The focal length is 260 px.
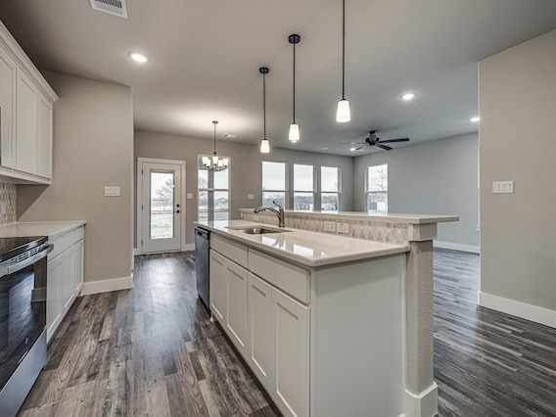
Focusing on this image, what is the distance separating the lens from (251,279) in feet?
5.58

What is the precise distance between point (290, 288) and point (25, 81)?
291 centimetres

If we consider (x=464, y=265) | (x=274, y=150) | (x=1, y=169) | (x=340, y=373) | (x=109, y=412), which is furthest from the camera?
(x=274, y=150)

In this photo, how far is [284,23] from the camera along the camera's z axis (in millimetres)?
2318

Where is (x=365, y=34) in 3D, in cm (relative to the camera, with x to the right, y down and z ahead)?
(83, -164, 249)

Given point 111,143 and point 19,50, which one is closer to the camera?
point 19,50

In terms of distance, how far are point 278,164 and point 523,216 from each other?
577cm

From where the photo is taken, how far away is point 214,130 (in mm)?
5813

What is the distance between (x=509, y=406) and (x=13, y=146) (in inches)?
152

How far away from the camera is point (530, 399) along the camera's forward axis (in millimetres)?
1537

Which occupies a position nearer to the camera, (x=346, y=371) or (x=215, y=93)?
(x=346, y=371)

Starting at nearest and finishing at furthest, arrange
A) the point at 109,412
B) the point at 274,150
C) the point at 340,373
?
the point at 340,373 → the point at 109,412 → the point at 274,150

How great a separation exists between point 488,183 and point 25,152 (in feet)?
15.0

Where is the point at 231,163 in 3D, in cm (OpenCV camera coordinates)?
(-120, -115, 688)

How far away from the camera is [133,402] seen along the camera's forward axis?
154 centimetres

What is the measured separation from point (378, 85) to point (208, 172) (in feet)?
14.4

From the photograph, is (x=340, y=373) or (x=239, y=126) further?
(x=239, y=126)

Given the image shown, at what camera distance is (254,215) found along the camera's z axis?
138 inches

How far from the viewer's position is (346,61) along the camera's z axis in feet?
9.74

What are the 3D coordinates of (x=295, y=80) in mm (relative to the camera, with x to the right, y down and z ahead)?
(225, -1663, 3447)

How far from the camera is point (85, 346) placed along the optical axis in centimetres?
213

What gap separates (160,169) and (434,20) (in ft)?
18.2

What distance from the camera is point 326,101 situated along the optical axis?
4.16 meters
